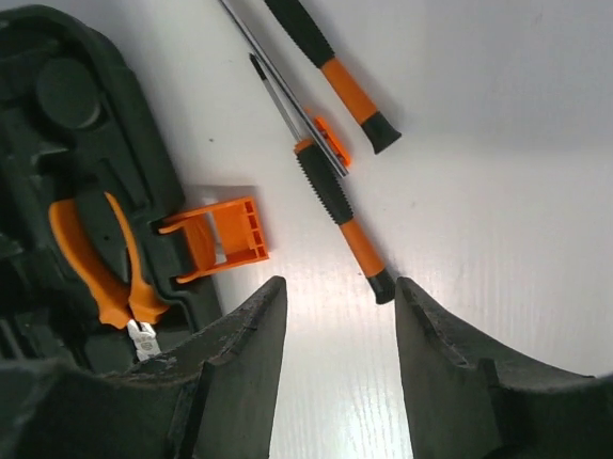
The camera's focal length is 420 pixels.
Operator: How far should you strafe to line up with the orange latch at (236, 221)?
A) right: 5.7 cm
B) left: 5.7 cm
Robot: B
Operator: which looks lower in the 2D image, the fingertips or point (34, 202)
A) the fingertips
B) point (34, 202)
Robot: A
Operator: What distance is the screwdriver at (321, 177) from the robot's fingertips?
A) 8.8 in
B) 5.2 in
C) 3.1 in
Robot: C
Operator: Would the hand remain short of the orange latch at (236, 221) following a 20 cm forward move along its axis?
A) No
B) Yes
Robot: A
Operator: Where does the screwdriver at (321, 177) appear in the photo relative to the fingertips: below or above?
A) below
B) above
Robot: B
